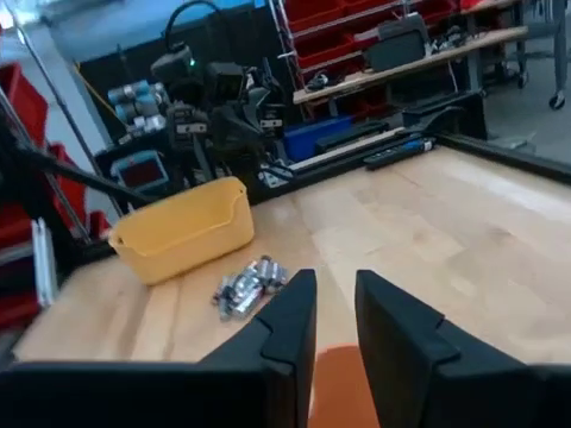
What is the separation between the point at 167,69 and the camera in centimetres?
56.8

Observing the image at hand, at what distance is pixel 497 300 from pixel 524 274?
4.2 centimetres

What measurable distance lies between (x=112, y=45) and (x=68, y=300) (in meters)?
3.99

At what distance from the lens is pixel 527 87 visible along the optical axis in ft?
13.22

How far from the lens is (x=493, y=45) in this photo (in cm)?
291.2

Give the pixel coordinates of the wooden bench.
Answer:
(489, 249)

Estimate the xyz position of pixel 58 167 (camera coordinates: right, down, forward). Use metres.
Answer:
(-0.386, -0.080, 0.665)

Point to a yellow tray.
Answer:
(182,230)

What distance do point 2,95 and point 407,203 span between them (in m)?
1.46

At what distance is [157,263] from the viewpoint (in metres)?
0.54

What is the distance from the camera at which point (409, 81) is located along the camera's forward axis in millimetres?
3233

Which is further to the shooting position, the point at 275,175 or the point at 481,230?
the point at 275,175

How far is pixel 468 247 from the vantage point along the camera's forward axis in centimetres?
39.3

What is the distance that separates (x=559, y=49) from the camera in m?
3.07

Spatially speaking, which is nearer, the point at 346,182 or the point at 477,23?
the point at 346,182

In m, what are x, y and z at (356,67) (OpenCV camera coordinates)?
(0.619, -1.275, 3.309)

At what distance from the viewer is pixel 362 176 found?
27.34 inches

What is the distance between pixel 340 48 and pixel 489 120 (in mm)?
1548

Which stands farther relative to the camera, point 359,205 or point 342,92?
point 342,92
